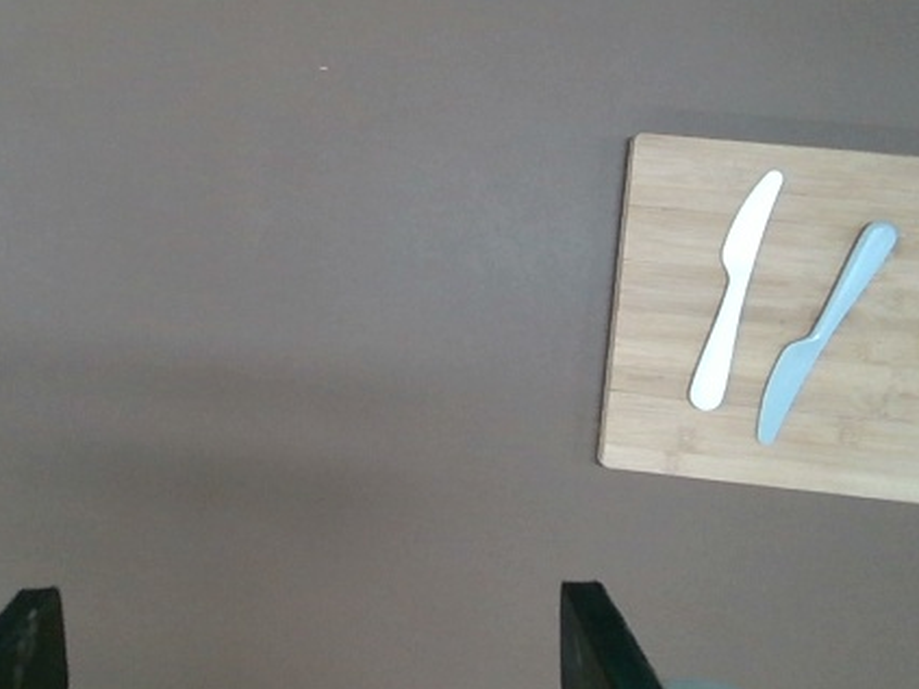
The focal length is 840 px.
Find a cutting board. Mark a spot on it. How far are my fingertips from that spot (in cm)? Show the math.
Where the fingertips would meet: at (312, 598), depth ≈ 16.4 cm
Cutting board: at (876, 429), depth ≈ 57.9 cm
Forward = object depth - fingertip depth = 57.9 - 16.4 = 41.5 cm
Right of the fingertips ≈ 36.4 cm
Down from the fingertips ≈ 3.5 cm
Straight-line distance = √(forward² + right² + down²) = √(41.5² + 36.4² + 3.5²) = 55.3 cm
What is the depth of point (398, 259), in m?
0.622
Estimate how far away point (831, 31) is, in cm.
59.6
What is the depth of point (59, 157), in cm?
64.5
